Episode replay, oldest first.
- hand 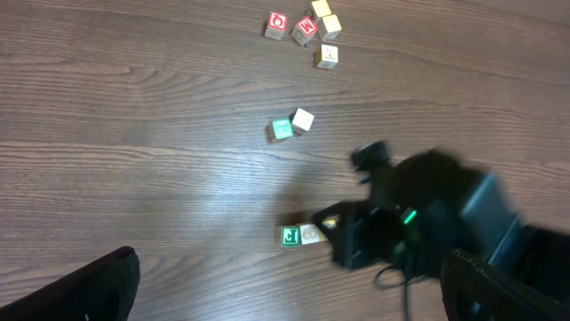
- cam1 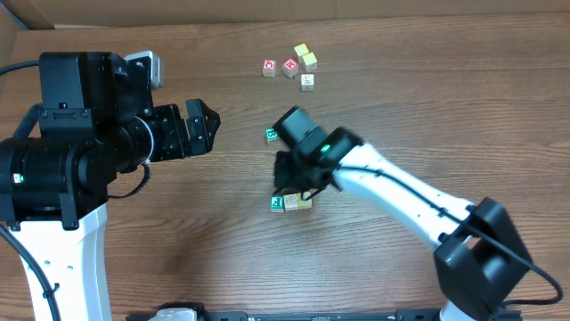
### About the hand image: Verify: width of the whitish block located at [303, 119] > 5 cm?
nope

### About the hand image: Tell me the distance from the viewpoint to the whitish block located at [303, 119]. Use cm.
47.6 cm

